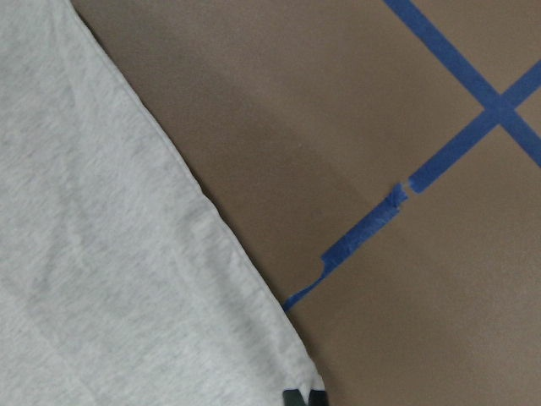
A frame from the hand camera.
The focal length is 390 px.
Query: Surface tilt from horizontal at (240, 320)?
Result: 8°
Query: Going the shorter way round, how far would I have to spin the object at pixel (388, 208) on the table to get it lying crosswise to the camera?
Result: 44°
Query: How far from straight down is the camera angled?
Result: 5°
